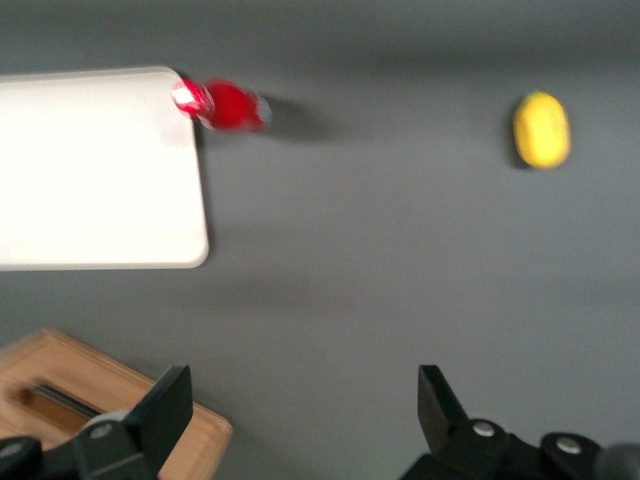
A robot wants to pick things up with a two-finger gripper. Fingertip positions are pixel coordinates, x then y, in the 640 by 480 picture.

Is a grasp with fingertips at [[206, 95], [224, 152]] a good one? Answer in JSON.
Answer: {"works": false, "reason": "finger_hits_object"}

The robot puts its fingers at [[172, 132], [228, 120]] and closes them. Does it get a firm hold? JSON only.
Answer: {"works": false, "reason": "slips"}

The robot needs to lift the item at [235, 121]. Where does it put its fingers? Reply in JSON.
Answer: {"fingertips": [[192, 66], [215, 139]]}

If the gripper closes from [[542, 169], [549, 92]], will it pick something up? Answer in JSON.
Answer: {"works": true}

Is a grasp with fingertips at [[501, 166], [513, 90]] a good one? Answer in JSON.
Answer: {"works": false, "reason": "slips"}

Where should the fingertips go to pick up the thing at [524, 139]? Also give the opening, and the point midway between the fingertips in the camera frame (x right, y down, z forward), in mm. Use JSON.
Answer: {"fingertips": [[500, 126], [569, 139]], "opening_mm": 85, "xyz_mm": [256, -131, 466]}

